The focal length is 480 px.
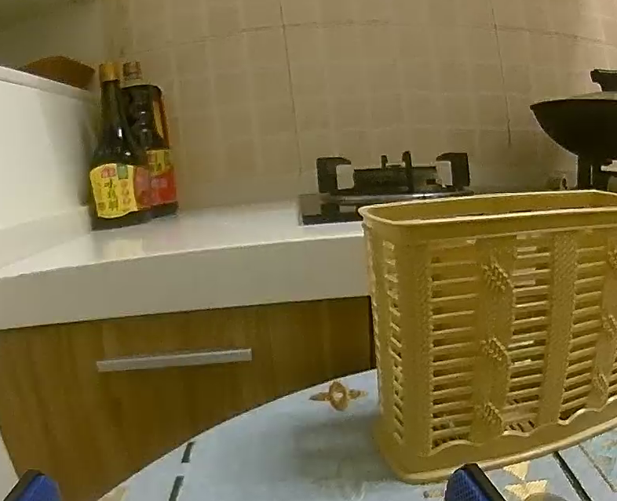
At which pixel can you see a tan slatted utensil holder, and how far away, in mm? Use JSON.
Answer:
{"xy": [512, 346], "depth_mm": 232}

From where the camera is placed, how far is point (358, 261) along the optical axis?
0.382 meters

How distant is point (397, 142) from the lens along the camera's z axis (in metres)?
0.956

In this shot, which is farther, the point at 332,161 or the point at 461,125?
the point at 461,125

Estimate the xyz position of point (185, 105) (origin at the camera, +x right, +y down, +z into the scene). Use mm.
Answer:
(-238, -301, 928)

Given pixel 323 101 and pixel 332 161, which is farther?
pixel 323 101

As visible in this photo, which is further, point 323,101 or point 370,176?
point 323,101

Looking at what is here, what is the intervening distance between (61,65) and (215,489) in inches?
30.24

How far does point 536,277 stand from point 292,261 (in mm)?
202

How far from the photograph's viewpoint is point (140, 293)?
1.254 ft

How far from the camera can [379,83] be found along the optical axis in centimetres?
93.6

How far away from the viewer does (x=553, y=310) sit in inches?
9.10

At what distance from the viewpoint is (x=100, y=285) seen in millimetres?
380

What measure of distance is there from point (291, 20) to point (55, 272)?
74.6 cm

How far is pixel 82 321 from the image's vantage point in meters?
0.393

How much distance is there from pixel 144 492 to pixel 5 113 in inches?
19.84

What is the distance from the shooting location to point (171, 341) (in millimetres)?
399

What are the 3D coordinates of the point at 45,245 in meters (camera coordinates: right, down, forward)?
(-0.340, -0.018, 0.568)
